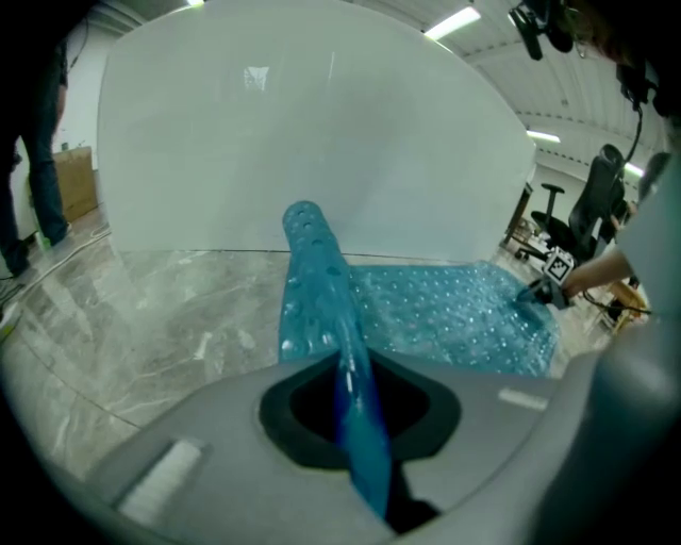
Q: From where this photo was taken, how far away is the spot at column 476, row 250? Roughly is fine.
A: approximately 528 mm
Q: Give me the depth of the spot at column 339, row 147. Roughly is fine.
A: approximately 265 mm
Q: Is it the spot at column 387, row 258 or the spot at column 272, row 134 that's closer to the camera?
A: the spot at column 272, row 134
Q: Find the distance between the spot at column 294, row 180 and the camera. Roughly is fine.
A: approximately 282 mm
